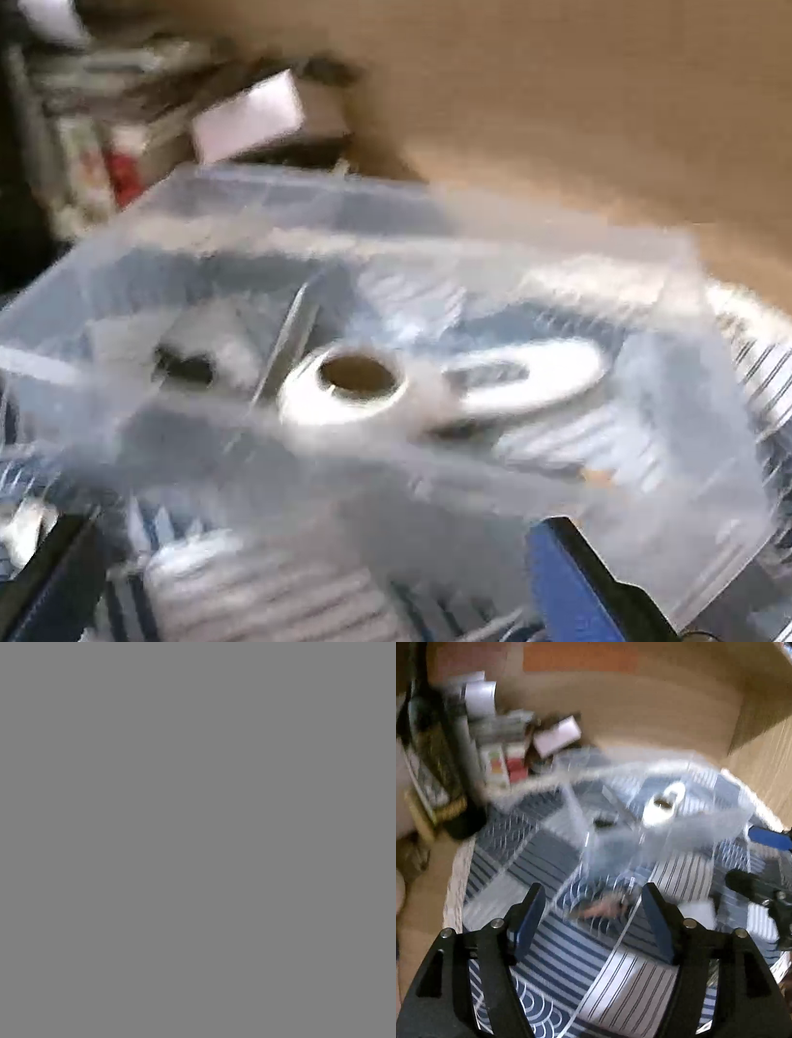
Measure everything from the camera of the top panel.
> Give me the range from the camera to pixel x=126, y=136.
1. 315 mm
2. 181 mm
1
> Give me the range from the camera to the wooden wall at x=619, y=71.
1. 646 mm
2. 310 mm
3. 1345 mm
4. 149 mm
2
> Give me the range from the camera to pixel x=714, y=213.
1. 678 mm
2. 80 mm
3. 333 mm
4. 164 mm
3
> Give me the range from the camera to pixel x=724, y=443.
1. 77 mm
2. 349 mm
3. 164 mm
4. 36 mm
3
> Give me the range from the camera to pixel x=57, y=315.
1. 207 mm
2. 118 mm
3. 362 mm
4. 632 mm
1
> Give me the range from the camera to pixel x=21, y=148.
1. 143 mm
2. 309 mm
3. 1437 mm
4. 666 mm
2
